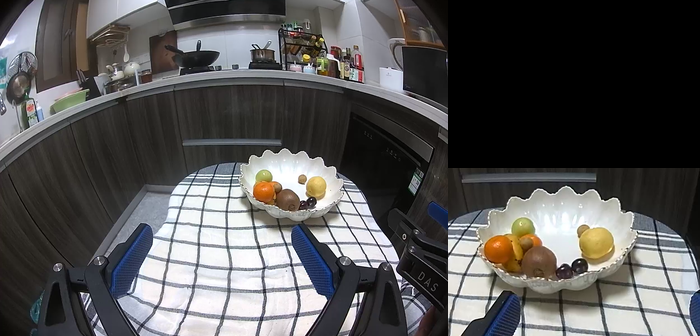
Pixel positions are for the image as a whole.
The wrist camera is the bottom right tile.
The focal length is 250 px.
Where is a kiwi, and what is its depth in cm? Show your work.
Location: (539, 262)
Endpoints: (521, 261), (556, 261)
Size in the image = 556 - 521 = 35 px
True size ≈ 5.6 cm
Distance = focal length × true size / size in the image = 250 × 5.6 / 35 = 40.0 cm
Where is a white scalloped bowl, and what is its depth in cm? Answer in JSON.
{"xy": [561, 205], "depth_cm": 54.3}
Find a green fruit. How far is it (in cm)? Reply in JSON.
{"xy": [523, 226], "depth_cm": 45.9}
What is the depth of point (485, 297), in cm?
36.5
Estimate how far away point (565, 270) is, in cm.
39.3
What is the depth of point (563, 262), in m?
0.44
